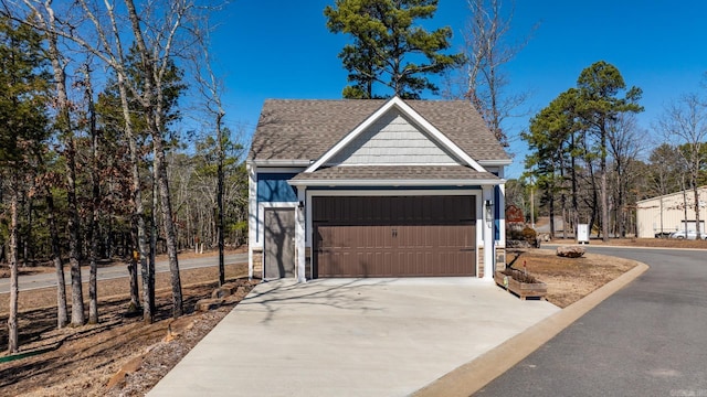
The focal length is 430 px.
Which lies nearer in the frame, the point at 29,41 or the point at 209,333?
the point at 209,333

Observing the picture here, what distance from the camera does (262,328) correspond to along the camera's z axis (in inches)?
288

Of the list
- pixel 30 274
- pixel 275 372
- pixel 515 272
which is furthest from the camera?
pixel 30 274

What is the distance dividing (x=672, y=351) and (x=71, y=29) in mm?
12696

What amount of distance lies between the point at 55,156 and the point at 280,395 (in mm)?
12504

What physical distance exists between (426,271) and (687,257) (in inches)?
610

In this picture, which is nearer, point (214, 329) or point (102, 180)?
point (214, 329)

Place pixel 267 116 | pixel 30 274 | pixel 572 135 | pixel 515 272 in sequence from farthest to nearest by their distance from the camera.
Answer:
1. pixel 572 135
2. pixel 30 274
3. pixel 267 116
4. pixel 515 272

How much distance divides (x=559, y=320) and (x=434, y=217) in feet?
16.2

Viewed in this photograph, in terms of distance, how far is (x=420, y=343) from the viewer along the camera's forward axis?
6512mm

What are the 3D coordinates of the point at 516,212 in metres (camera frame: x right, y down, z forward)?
(7.10, 0.60, 18.70)

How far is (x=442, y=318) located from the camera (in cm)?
809

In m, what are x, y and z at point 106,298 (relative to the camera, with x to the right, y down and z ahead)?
(-9.54, 3.86, 16.59)

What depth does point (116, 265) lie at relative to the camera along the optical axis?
89.8 feet

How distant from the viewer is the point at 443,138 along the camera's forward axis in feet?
39.9

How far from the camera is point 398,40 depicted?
25.2m

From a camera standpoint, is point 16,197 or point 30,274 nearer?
point 16,197

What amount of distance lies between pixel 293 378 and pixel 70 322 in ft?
38.3

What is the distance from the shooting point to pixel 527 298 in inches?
381

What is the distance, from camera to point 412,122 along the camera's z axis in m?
12.5

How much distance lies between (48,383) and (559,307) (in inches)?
376

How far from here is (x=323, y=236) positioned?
1223 centimetres

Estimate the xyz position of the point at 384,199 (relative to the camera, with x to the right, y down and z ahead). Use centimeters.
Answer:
(90, 2, 1232)
